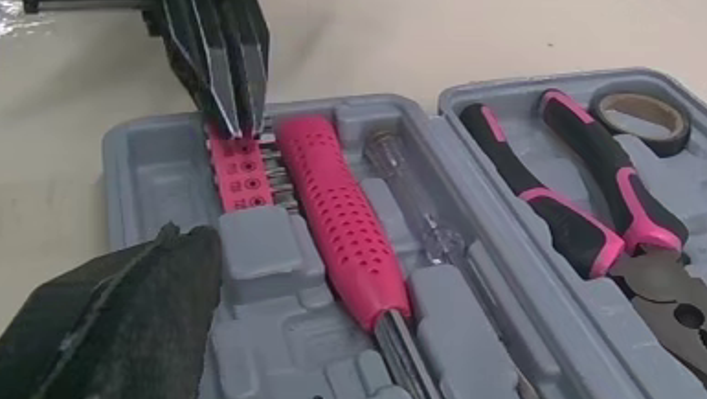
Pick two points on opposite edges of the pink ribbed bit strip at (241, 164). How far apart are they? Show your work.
Real span ≈ 1.7 cm
Edges: (214, 170), (263, 161)
Apparent span = sqrt((263 - 214)^2 + (170 - 161)^2) = 50 px
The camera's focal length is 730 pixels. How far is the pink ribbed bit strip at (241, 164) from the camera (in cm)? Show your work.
Depth = focal length * real span / apparent span = 730 * 1.7 / 50 = 24.8 cm
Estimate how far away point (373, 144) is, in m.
0.281
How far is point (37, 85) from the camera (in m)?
0.309
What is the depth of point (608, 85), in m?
0.332
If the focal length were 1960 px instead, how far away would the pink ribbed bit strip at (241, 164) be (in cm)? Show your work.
Depth = focal length * real span / apparent span = 1960 * 1.7 / 50 = 66.6 cm
